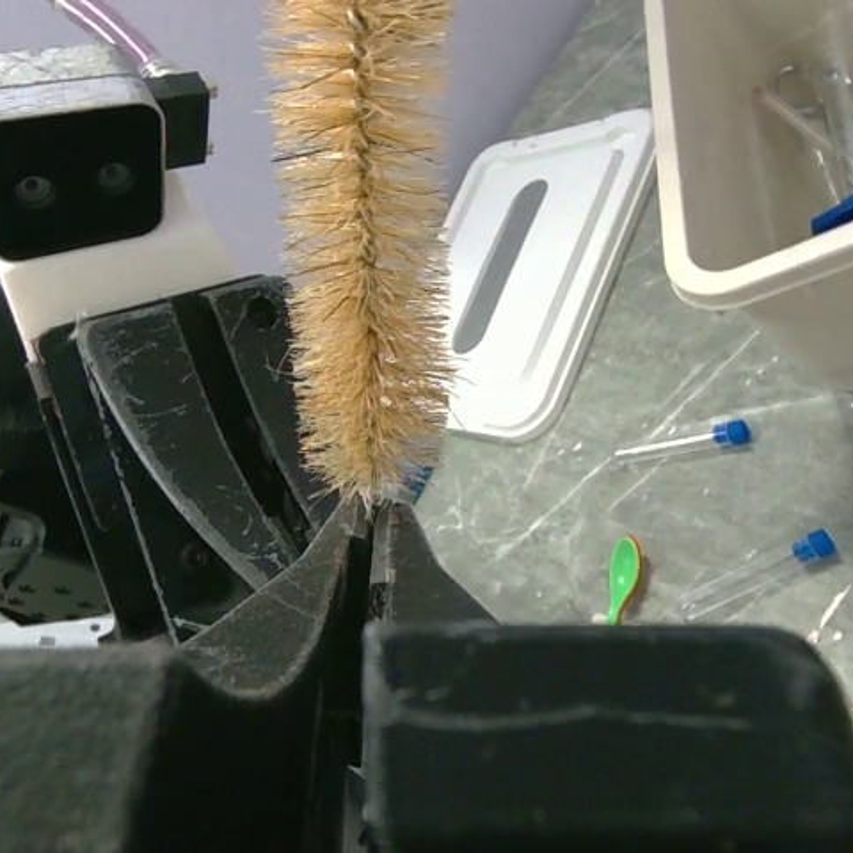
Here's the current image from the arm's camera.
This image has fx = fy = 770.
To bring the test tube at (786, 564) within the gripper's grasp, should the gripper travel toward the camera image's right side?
Yes.

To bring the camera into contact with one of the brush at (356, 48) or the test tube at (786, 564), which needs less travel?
The brush.

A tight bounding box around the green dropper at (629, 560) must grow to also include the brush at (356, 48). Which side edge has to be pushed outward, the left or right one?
Left.

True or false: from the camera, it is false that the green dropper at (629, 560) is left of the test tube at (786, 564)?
False.

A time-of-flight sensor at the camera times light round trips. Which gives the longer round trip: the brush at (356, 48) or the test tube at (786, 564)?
The test tube.

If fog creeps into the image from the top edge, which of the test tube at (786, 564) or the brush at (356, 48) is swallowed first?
The brush.

